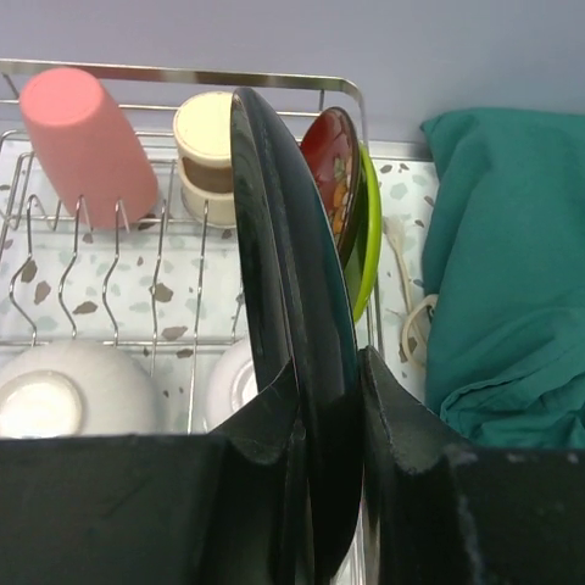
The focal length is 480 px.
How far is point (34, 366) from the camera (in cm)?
30.2
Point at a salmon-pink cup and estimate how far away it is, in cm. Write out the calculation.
Location: (92, 155)
Endpoints: (45, 170), (130, 125)
Span in the image = √((130 - 45)² + (170 - 125)²) = 96 px
True span ≈ 6.9 cm
Depth = focal length · true span / span in the image = 480 · 6.9 / 96 = 34.5 cm
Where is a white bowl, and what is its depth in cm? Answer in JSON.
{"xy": [63, 389], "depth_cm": 29.4}
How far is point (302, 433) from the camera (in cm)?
8.6
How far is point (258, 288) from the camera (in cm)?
19.3
